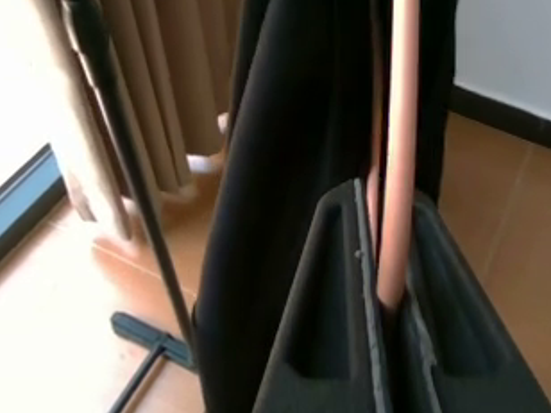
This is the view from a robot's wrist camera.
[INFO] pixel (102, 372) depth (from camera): 1.21 m
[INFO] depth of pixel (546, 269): 1.31 m
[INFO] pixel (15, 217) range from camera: 1.38 m
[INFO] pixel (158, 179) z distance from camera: 1.39 m
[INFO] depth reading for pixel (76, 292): 1.33 m
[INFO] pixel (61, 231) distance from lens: 1.44 m
